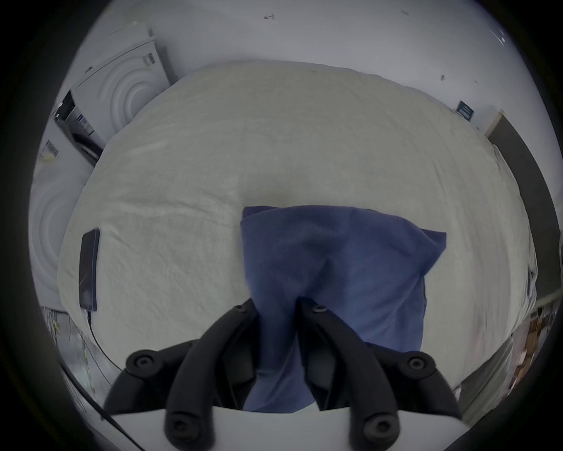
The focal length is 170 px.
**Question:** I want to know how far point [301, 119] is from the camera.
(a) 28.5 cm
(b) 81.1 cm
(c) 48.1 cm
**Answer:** (a)

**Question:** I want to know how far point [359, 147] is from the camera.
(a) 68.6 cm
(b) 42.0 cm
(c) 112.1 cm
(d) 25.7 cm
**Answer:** (d)

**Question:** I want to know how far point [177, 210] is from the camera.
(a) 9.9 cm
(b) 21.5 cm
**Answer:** (b)

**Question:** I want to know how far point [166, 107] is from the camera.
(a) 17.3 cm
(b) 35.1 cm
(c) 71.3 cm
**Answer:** (b)

